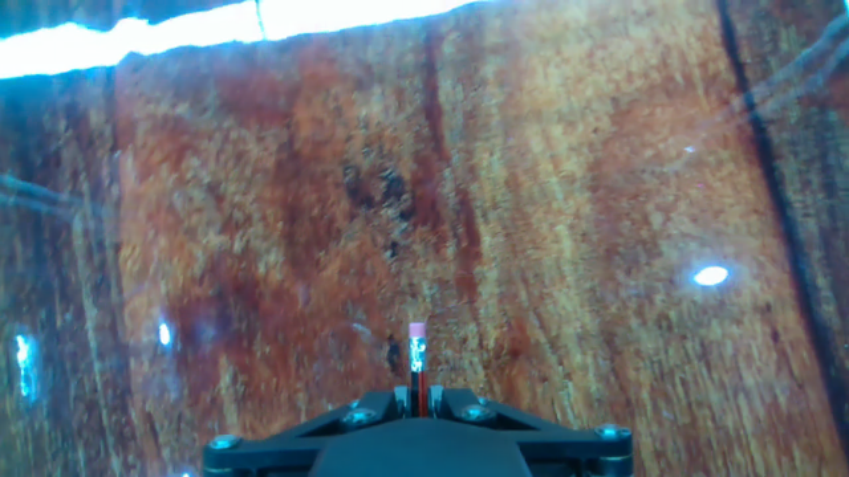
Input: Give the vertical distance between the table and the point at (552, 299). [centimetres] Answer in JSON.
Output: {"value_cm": 0.0}
